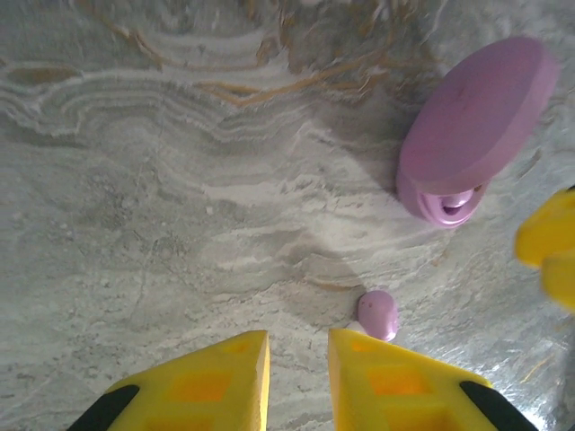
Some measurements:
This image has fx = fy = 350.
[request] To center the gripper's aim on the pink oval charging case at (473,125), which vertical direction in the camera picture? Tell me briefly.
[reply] Shift up.
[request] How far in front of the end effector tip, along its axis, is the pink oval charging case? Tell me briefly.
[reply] Still 40 mm.
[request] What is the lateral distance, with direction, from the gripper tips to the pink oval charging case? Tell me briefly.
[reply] About 54 mm right.
